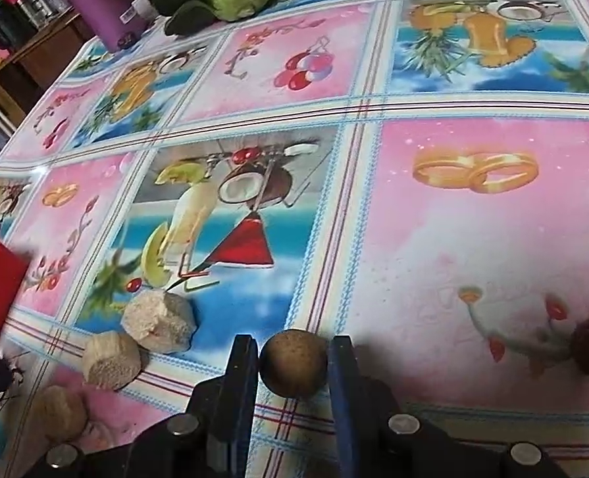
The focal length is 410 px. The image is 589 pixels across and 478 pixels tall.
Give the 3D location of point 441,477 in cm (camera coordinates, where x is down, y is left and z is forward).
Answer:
(4.3, -2.7, 6.1)

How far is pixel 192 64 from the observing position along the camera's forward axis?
31.7 cm

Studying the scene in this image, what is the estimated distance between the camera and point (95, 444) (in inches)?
5.73

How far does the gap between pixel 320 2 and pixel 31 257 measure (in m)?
0.31

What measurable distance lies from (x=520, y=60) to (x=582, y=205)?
0.10m

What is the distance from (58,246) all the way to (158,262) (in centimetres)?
10.5

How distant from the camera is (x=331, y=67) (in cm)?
23.3

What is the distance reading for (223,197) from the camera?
0.659 feet

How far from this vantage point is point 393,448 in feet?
0.24

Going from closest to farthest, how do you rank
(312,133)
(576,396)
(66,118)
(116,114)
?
(576,396) < (312,133) < (116,114) < (66,118)

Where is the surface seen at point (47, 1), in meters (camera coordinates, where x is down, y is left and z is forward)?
(-1.026, 1.061, 1.280)

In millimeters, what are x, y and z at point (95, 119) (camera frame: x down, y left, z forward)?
(-112, 185, 335)

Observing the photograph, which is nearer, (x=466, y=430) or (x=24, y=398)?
(x=466, y=430)

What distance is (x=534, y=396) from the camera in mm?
102

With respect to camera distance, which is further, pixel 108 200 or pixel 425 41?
pixel 108 200

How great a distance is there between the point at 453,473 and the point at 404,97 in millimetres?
178

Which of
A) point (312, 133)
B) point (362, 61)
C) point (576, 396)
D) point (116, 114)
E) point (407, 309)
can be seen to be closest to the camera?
point (576, 396)

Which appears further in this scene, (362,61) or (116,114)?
(116,114)

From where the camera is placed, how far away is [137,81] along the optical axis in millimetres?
345

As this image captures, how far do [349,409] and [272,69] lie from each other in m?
0.23

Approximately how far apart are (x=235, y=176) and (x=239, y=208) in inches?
0.90

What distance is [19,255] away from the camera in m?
0.26

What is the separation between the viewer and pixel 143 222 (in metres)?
0.22
